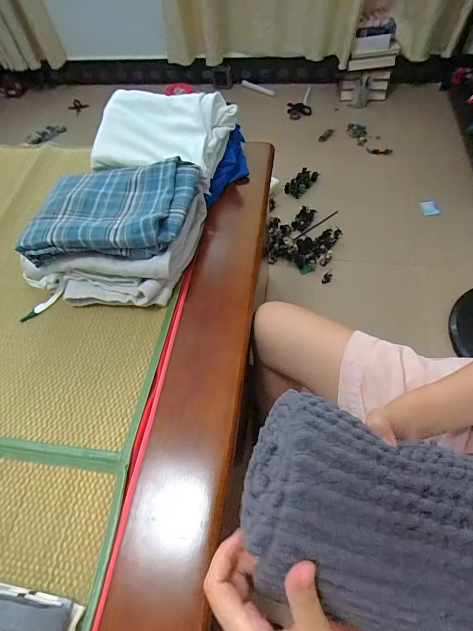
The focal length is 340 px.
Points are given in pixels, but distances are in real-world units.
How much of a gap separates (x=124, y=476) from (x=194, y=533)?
4.85 inches

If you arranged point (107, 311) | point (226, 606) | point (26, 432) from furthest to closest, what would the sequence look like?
point (107, 311) → point (26, 432) → point (226, 606)

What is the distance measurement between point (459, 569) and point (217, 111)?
2.416 ft

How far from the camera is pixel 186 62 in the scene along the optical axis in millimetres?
1582

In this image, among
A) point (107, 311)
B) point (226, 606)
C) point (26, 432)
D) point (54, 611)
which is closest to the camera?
point (226, 606)

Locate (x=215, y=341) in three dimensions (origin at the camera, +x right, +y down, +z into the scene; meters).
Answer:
(-0.034, 0.042, 0.552)

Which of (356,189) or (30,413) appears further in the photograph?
(356,189)

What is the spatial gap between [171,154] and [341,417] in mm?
568

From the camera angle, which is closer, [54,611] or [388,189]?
[54,611]

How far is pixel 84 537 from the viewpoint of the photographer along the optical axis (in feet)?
1.467

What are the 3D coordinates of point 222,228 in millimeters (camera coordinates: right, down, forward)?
(-30, -187, 739)

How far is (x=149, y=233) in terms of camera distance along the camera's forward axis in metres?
0.531

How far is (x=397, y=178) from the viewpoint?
1.542 metres

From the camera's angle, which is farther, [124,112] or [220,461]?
[124,112]

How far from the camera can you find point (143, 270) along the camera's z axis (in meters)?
0.569

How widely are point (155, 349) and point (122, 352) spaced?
6.0 cm

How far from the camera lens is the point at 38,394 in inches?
22.02

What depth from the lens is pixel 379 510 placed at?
0.213 m

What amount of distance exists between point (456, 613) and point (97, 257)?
23.06 inches

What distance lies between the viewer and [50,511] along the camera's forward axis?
1.543 feet

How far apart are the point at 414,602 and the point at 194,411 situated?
336 millimetres

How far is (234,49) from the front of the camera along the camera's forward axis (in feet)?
5.801

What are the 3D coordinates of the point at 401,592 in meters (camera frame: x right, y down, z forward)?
(0.100, 0.168, 0.208)
